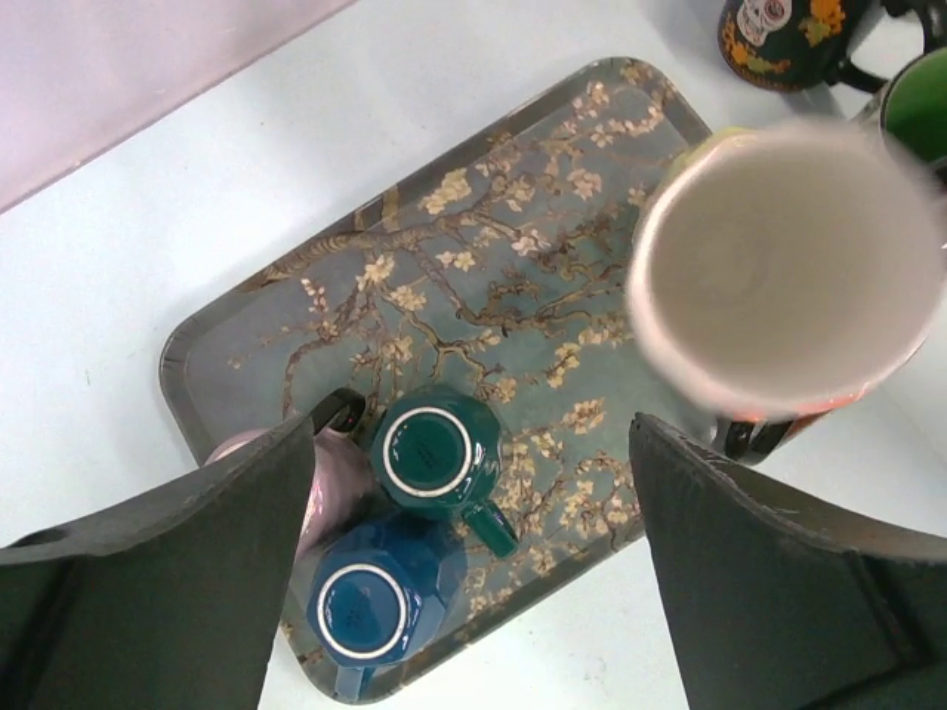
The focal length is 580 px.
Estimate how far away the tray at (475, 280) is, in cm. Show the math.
Real size ~ 30.8 cm
Edge pixels: (387, 192), (614, 550)
Size in the image = sqrt((614 - 387)**2 + (550 - 192)**2) = 424 px
Depth = focal length * real size / size in the image = 580 * 30.8 / 424 = 42.1 cm
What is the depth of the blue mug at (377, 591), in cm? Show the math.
Real size ~ 7.2 cm
Edge pixels: (338, 542), (422, 647)
Size in the image = sqrt((422 - 338)**2 + (647 - 542)**2) = 134 px
Depth = focal length * real size / size in the image = 580 * 7.2 / 134 = 31.2 cm
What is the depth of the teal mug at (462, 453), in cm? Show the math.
Real size ~ 6.9 cm
Edge pixels: (430, 518), (487, 406)
Size in the image = sqrt((487 - 430)**2 + (518 - 406)**2) = 126 px
Depth = focal length * real size / size in the image = 580 * 6.9 / 126 = 31.8 cm
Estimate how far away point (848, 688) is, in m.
0.067
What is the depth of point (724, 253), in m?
0.221
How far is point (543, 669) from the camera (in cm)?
38.9
